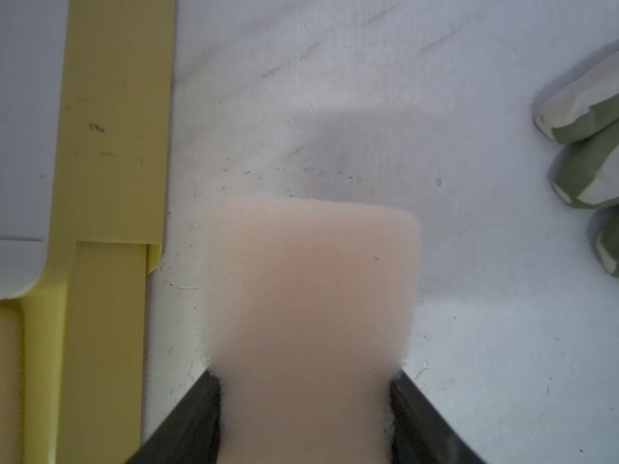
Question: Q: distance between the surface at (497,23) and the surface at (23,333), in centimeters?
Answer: Roughly 35.0 cm

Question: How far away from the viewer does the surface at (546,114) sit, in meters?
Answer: Roughly 0.162 m

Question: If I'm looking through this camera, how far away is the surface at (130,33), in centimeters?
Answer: Roughly 12.4 cm

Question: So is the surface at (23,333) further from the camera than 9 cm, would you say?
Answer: Yep

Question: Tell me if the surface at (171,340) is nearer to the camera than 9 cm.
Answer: Nope

